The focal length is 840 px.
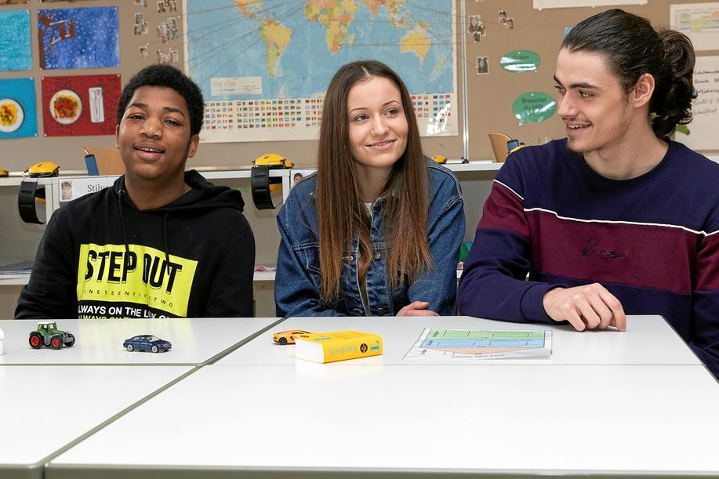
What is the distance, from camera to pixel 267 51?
325 centimetres

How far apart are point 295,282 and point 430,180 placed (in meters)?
0.43

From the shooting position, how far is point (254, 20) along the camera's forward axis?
325cm

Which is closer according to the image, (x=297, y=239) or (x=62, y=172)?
(x=297, y=239)

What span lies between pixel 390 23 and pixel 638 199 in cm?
172

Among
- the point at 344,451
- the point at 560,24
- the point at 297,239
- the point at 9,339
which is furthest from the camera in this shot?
the point at 560,24

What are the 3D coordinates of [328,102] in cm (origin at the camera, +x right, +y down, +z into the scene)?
(-8, -35, 214)

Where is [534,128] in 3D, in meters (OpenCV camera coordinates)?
(0.65, -0.41, 3.13)

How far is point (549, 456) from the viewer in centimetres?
79

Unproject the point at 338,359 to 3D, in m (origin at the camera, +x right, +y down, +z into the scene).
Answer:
(-0.03, 0.18, 1.24)

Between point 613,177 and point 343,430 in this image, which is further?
point 613,177

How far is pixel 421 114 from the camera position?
3187 mm

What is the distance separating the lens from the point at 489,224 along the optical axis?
1816mm

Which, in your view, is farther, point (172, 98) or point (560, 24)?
point (560, 24)

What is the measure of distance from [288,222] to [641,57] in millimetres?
913

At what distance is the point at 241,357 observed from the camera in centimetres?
130

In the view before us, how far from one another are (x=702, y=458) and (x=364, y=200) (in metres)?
1.45

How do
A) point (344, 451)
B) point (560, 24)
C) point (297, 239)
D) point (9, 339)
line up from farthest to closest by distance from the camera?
point (560, 24) → point (297, 239) → point (9, 339) → point (344, 451)

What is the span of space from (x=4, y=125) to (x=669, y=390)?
3.07 metres

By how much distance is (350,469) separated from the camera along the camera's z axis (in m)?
0.77

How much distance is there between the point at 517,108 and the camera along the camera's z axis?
3.13 metres

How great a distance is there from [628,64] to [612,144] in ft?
0.54

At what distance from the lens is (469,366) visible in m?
1.18
